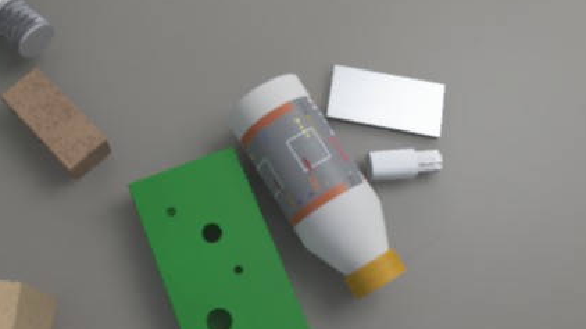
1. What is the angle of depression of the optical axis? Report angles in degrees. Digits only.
71
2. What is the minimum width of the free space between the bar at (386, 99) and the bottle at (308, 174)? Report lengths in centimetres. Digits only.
1.4
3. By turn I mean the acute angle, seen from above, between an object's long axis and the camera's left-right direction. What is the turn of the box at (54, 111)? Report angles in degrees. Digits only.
44
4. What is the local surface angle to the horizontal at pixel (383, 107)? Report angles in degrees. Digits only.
0
